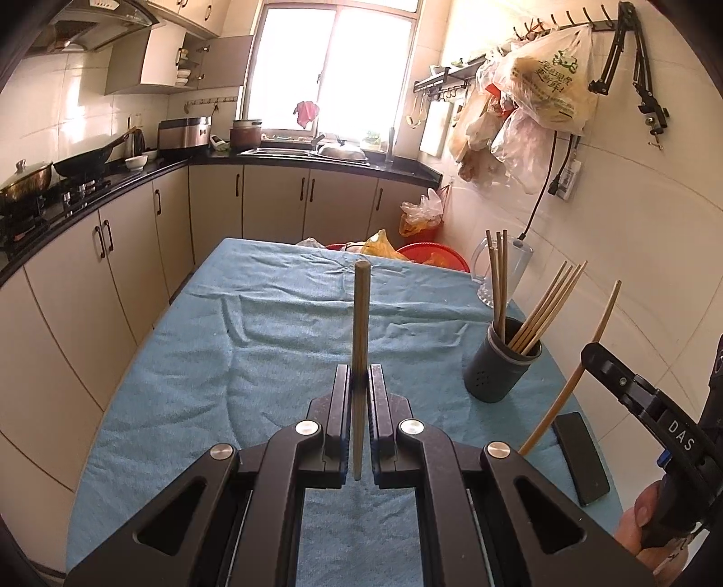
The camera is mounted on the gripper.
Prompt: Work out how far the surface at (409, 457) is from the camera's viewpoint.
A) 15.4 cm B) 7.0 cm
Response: B

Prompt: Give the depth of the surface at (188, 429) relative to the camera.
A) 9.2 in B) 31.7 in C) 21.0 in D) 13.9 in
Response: A

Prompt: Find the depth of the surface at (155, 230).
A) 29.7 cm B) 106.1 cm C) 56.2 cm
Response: B

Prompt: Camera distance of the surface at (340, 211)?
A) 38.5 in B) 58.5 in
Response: B

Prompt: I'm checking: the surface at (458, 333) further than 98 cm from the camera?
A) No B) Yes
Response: A

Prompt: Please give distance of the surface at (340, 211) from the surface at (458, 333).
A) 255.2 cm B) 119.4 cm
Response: B

